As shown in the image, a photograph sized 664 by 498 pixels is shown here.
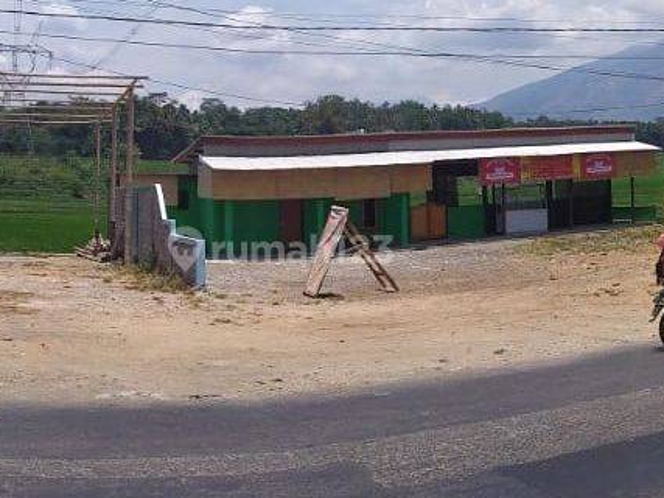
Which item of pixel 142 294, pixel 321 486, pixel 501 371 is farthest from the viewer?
pixel 142 294

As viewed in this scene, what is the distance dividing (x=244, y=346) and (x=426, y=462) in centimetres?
684

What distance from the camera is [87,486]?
7.35 meters

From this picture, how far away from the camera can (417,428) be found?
357 inches

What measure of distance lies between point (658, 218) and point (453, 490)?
4071 centimetres

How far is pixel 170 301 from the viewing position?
19.0 m

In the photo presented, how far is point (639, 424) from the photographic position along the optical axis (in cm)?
902

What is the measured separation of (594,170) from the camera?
42391mm

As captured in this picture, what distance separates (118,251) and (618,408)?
1929cm

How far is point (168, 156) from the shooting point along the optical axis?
77786 millimetres

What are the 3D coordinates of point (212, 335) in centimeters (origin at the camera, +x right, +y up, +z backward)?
(-158, -114, -1548)

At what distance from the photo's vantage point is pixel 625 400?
9938mm

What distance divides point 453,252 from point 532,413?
26040 millimetres

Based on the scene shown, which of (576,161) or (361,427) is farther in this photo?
(576,161)

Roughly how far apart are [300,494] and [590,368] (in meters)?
5.54

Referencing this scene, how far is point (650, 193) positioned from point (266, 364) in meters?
58.5

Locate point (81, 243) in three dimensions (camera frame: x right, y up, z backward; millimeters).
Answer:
(-8040, 175, -37619)

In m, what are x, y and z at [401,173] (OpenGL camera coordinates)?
(2.23, 2.40, -37.76)

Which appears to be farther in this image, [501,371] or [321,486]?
[501,371]

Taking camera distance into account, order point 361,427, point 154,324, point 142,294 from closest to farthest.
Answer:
point 361,427
point 154,324
point 142,294

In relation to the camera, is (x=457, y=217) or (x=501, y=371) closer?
(x=501, y=371)

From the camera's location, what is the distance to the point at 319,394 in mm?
10951

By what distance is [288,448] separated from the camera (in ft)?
27.7
